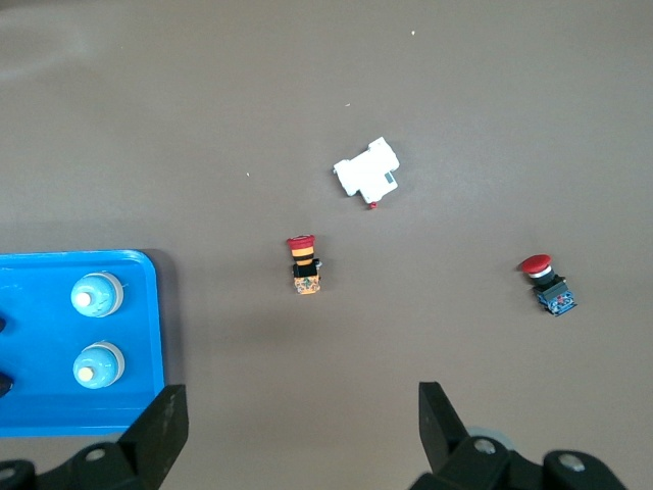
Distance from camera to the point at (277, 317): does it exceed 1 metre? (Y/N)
N

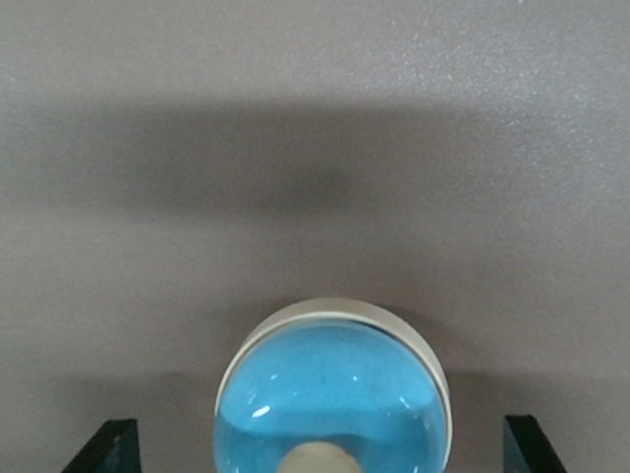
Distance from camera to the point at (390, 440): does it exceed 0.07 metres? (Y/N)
Y

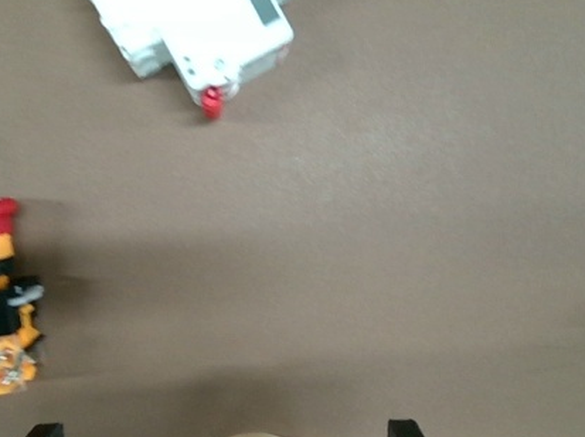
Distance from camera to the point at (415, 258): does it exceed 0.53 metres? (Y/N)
N

